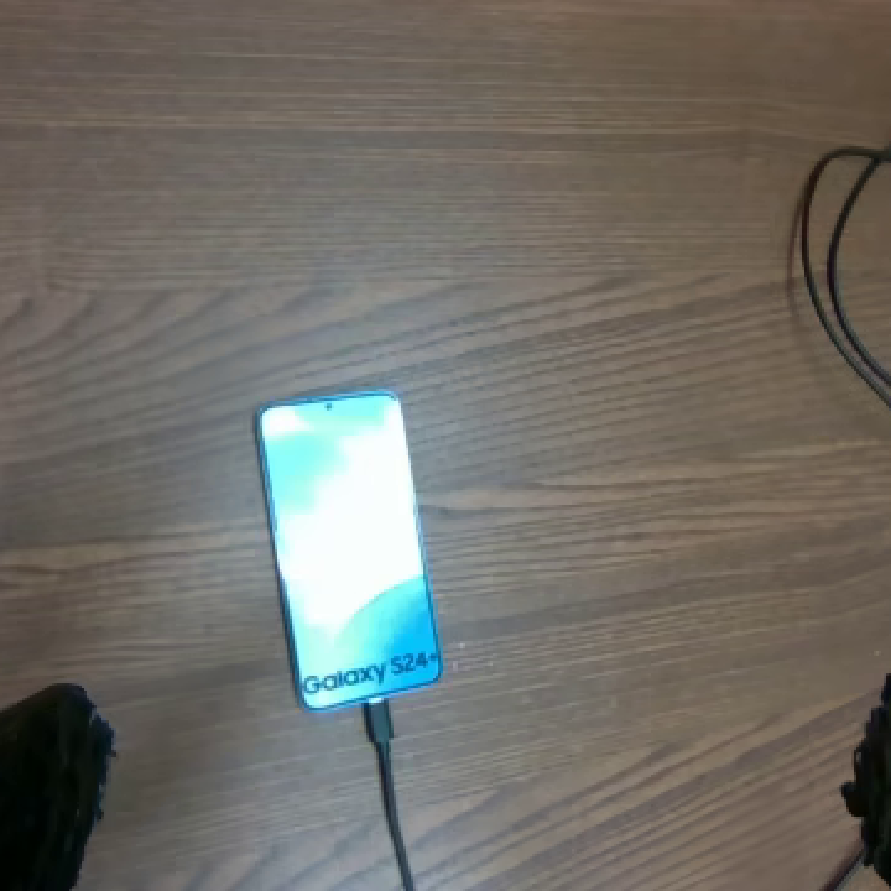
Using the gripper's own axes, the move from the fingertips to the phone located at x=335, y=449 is 8.4 cm left, 11.5 cm down and 30.9 cm forward.
